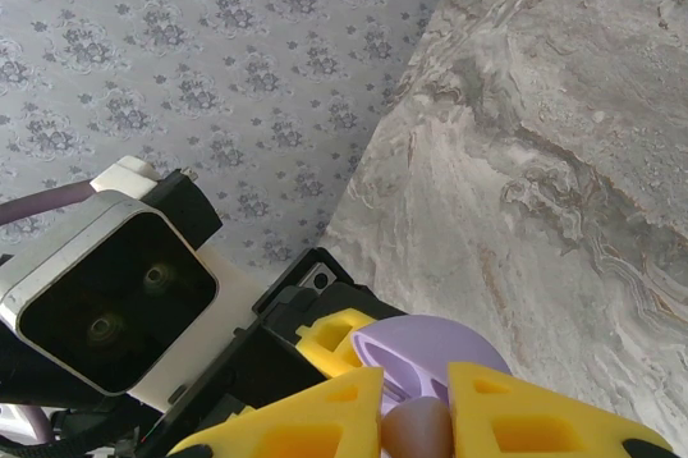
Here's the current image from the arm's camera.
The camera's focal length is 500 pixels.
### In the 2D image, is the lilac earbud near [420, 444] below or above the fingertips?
below

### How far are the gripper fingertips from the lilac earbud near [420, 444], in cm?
1.1

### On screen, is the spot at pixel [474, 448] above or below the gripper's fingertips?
below

